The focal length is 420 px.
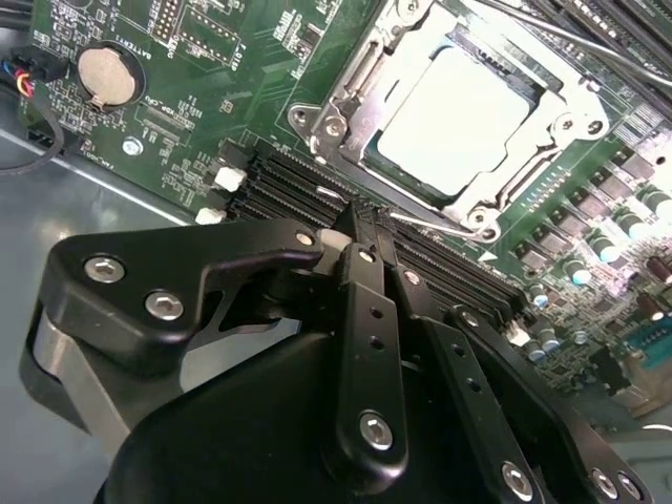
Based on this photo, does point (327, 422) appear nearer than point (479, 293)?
Yes

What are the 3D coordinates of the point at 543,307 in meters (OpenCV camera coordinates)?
(0.102, 0.028, 0.202)

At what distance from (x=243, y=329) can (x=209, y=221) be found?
73 millimetres

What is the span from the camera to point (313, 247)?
0.111 metres

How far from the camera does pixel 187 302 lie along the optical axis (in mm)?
73

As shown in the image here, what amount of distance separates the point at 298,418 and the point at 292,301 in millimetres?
45

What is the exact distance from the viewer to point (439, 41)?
0.441 ft

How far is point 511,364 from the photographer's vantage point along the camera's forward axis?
0.104 meters

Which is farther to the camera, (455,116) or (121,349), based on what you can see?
(455,116)

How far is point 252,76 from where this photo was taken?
0.490 ft

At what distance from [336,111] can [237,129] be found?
40 mm

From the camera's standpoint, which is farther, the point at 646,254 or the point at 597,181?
the point at 646,254

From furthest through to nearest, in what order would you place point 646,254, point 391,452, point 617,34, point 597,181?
point 646,254, point 597,181, point 617,34, point 391,452

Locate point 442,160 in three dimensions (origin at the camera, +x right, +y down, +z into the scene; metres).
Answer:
(0.040, -0.034, 0.155)

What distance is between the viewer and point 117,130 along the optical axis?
0.538 ft

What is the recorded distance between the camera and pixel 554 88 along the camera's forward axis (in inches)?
5.67

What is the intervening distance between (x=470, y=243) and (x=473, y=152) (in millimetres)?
46

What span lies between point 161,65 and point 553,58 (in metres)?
0.137

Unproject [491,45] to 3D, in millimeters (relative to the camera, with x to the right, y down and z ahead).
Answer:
(52, -68, 137)

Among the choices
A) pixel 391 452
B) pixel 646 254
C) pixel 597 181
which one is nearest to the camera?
pixel 391 452

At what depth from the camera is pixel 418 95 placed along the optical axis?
0.142 m

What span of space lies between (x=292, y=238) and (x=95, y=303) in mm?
53

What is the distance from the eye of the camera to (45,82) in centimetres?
14.3
